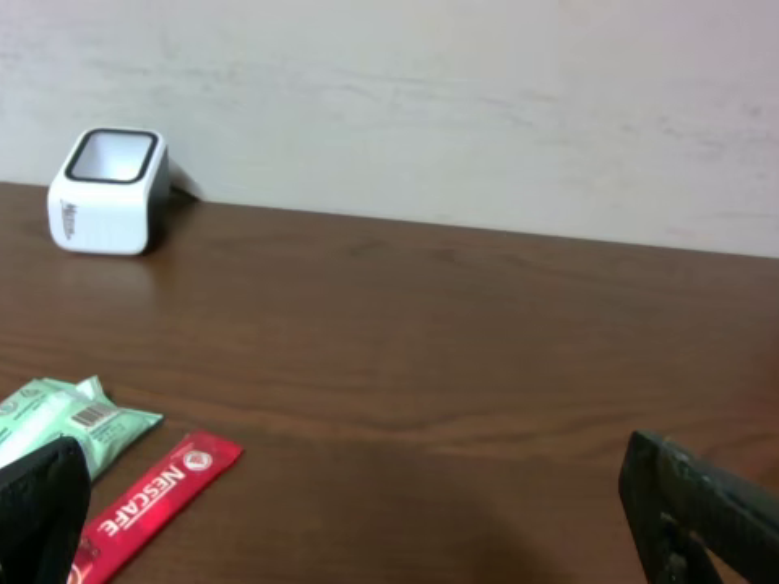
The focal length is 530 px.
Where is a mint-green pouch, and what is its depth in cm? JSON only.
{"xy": [55, 407], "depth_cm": 29.1}
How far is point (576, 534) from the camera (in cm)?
28.0
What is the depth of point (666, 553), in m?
0.078
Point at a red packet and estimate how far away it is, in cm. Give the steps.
Location: (117, 532)
Edge pixels: (130, 490), (162, 525)
Size in the image = sqrt((162 - 130)^2 + (525 - 490)^2) = 47 px
Physical size ≈ 2.4 cm
Distance from the camera = focal length * physical size / size in the image = 530 * 2.4 / 47 = 27.1 cm
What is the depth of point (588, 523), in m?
0.287
